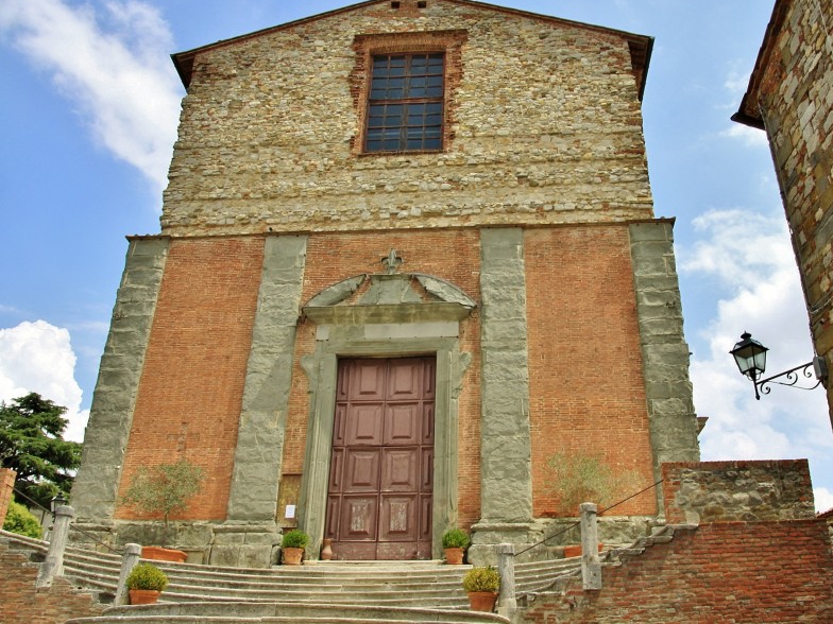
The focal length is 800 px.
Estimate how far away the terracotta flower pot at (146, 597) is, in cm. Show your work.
Endpoints: (128, 594), (161, 594)
Real span ≈ 32.7 cm
Span in pixels = 161 − 128 = 33 px
Distance = focal length × real span / span in pixels = 800 × 32.7 / 33 = 792.7 cm
